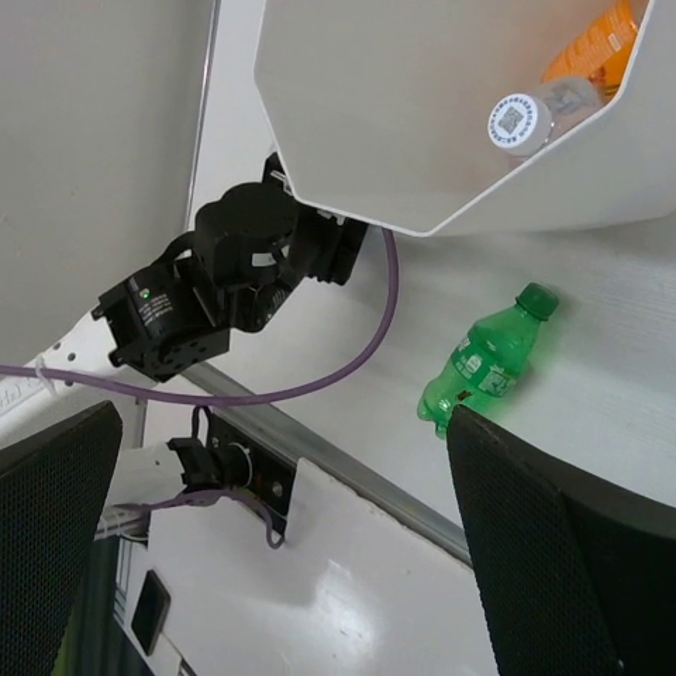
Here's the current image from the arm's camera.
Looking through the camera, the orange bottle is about 0.361 m away.
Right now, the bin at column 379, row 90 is 0.290 m from the gripper tips.
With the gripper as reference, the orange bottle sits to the right.
